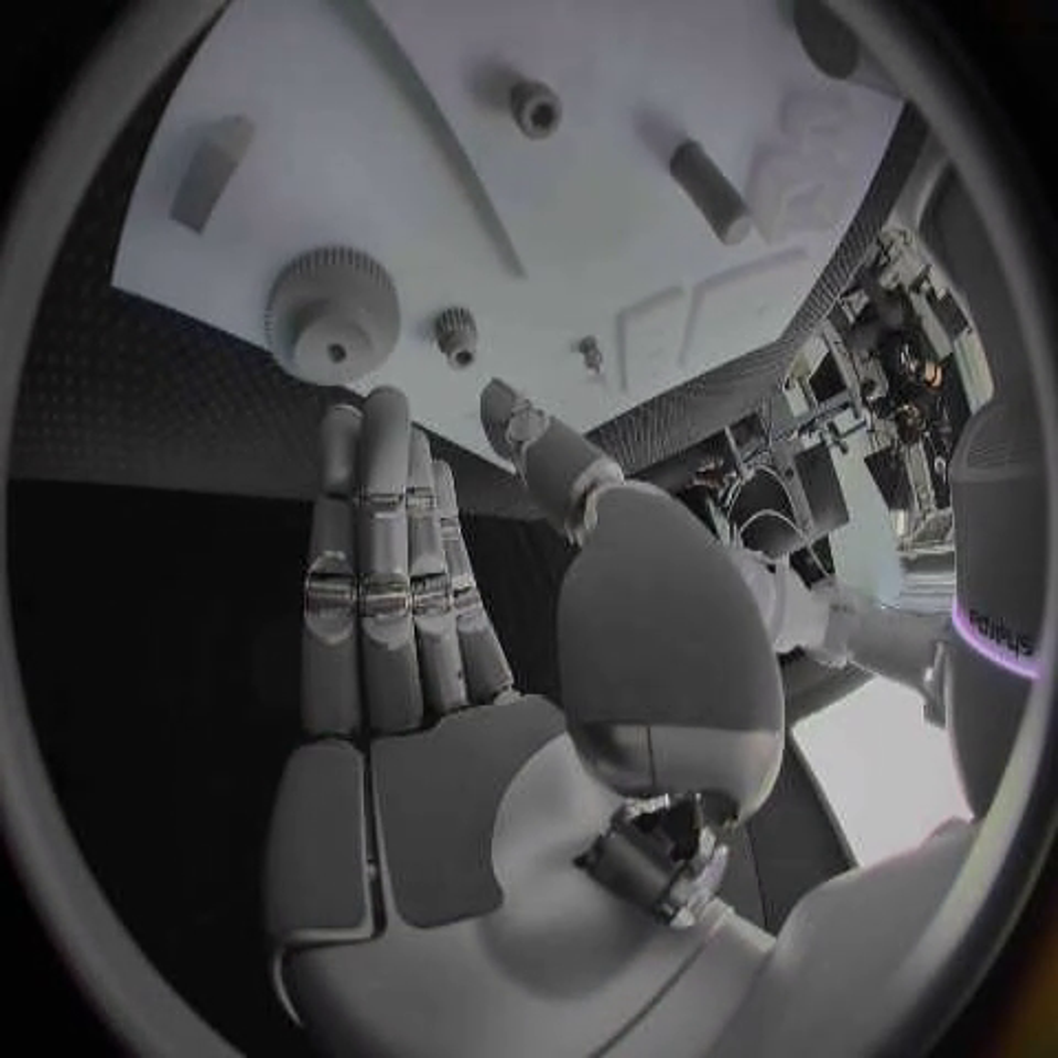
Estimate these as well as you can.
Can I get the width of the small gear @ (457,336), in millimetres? Approximately 22 mm
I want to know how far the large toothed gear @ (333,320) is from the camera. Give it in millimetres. Approximately 92 mm
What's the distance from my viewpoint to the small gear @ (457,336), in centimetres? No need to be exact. Approximately 13 cm
